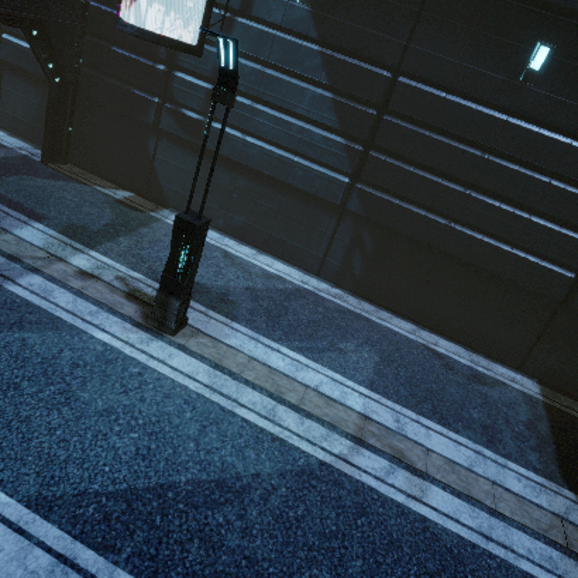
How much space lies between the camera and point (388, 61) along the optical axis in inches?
403

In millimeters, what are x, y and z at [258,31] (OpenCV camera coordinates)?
(-774, -6602, 10814)

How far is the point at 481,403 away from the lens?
10.5m

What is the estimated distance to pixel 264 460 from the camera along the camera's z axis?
7531 millimetres

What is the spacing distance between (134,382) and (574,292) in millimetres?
10054

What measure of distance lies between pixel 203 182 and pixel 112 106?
3549mm

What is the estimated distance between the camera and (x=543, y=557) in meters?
7.59

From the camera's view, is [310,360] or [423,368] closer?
[310,360]

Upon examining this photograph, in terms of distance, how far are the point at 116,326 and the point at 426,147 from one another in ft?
26.2

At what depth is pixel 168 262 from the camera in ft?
28.6

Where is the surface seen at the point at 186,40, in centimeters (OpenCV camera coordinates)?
(-276, -675, 1157)

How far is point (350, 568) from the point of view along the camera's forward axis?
6.54 m

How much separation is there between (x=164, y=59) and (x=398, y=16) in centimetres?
646

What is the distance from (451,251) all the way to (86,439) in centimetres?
886

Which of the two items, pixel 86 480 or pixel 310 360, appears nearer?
pixel 86 480

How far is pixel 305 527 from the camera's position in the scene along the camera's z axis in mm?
6821

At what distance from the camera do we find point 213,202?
13.5m

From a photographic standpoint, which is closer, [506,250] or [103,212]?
[506,250]

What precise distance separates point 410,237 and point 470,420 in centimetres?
453

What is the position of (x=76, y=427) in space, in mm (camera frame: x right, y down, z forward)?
(-3035, 1935, 7041)

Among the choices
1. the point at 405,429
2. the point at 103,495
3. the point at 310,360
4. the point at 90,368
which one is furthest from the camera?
the point at 310,360

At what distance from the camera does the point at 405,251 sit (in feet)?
39.4

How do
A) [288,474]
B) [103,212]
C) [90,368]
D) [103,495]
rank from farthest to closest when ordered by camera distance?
[103,212] > [90,368] > [288,474] > [103,495]
